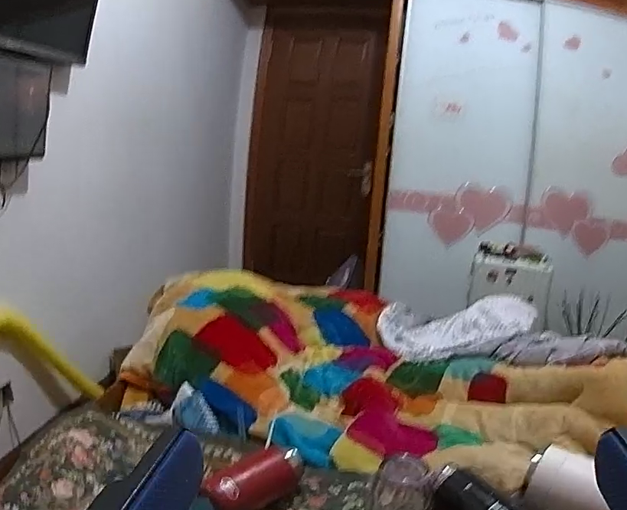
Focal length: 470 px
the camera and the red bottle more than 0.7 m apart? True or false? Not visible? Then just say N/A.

false

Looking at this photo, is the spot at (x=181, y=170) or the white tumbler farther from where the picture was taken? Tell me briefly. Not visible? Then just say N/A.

It's the spot at (x=181, y=170).

